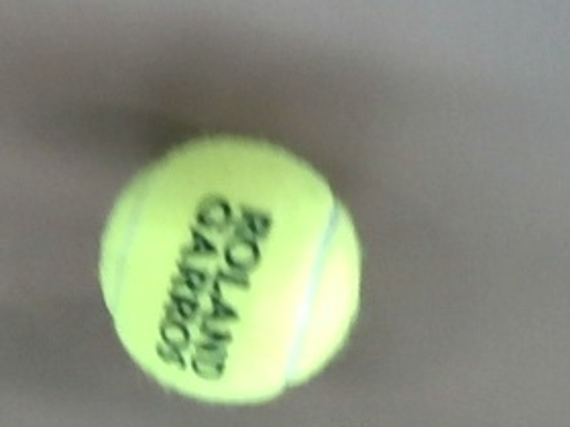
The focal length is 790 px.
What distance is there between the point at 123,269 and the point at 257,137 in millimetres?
62

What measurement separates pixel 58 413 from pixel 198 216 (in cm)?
11.7

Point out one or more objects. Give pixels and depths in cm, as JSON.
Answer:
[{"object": "ball", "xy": [231, 269], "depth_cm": 18.8}]

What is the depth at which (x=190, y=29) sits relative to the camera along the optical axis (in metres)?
0.22

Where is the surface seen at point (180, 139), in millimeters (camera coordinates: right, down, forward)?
(-31, -22, 232)

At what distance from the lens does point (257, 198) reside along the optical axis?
0.19 metres

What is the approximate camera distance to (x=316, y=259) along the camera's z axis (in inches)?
7.58

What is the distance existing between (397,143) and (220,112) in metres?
0.05

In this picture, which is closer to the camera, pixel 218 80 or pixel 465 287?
pixel 218 80

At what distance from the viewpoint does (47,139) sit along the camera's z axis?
0.758 feet

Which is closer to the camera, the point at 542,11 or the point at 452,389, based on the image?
the point at 542,11

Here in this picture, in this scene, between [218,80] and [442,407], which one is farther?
[442,407]

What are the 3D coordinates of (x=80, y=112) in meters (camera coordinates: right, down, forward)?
(-0.061, -0.030, 0.228)

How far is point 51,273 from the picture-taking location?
0.809ft

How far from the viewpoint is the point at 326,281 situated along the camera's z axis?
0.20 meters

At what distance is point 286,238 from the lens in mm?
190

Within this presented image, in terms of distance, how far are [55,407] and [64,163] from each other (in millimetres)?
87

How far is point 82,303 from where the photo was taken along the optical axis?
250mm
